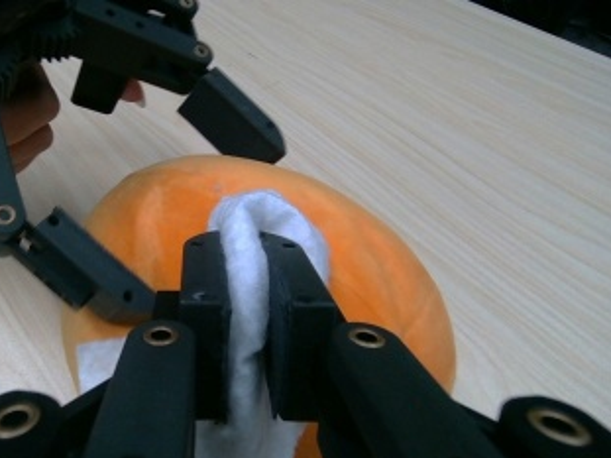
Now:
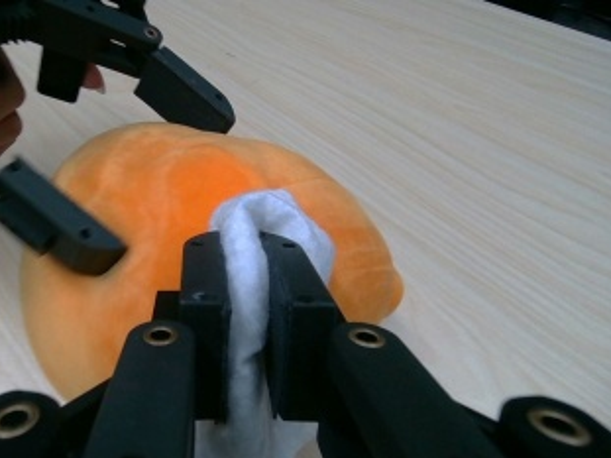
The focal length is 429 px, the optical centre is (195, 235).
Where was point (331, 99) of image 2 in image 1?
[351, 107]
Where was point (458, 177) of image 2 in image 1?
[477, 195]
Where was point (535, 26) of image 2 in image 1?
[556, 45]
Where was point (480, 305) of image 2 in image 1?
[497, 327]
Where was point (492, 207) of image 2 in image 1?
[510, 227]
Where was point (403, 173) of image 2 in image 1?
[422, 188]
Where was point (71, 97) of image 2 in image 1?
moved
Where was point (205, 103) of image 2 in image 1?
moved
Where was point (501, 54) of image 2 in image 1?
[522, 71]
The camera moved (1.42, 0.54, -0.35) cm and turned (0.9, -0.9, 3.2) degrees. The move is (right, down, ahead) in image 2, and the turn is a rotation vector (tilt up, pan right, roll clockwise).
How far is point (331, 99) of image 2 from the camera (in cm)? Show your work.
Match in image 1: (351, 107)
Lens distortion: small
Corrected for the turn = (351, 107) rotated by (-0.9, 0.9, -3.2) degrees = (351, 105)
Parallax in x = 351 - 331 = 20 px
Pixels from centre = 351 - 195 = 156 px
Depth = (focal length * move right - pixels from centre * move ahead) / parallax = (429 * 1.42 - 156 * (-0.35)) / 20 = (609.18 - (-54.6)) / 20 = 663.78 / 20 = 33.2 cm
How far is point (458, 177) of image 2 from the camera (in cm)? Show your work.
Match in image 1: (477, 195)
Lens distortion: small
Corrected for the turn = (477, 195) rotated by (-0.9, 0.9, -3.2) degrees = (484, 185)
Parallax in x = 484 - 458 = 26 px
Pixels from centre = 484 - 195 = 289 px
Depth = (focal length * move right - pixels from centre * move ahead) / parallax = (429 * 1.42 - 289 * (-0.35)) / 26 = (609.18 - (-101.15)) / 26 = 710.33 / 26 = 27.3 cm
